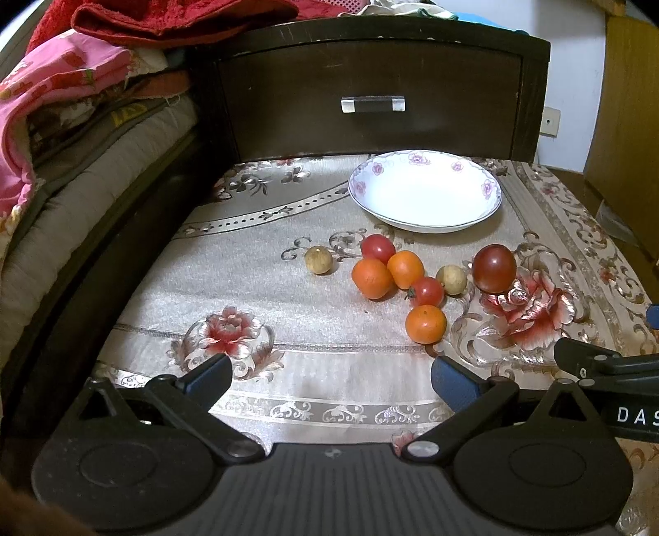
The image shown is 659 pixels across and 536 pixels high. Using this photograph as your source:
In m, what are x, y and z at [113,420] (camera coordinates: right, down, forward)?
(-0.057, 0.035, 0.059)

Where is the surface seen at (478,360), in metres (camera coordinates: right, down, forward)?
(0.112, 0.057, 0.210)

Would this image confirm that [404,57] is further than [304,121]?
No

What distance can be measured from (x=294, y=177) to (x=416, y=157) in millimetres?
179

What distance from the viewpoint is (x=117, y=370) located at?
223 mm

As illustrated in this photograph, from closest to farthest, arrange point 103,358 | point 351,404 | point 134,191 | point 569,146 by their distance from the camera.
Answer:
point 351,404, point 103,358, point 134,191, point 569,146

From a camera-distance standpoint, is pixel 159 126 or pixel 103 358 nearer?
pixel 103 358

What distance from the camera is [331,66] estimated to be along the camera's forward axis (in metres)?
0.350

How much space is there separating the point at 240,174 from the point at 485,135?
1.294 ft

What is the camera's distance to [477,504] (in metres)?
0.040

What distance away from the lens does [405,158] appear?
39.3 centimetres

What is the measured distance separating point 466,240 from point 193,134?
44.6 cm

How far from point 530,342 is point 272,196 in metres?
0.354

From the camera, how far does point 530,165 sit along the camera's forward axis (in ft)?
1.311

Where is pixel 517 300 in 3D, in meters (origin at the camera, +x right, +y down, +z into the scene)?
(0.167, 0.014, 0.241)

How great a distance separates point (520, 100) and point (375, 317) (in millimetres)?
400

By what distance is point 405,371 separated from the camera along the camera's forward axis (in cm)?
21.3

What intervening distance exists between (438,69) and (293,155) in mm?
266

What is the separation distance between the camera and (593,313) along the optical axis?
211 mm

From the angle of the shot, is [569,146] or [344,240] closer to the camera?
[344,240]

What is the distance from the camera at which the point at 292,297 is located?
0.275 metres

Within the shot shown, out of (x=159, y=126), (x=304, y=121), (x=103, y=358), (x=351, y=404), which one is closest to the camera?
(x=351, y=404)

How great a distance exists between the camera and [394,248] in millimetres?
285
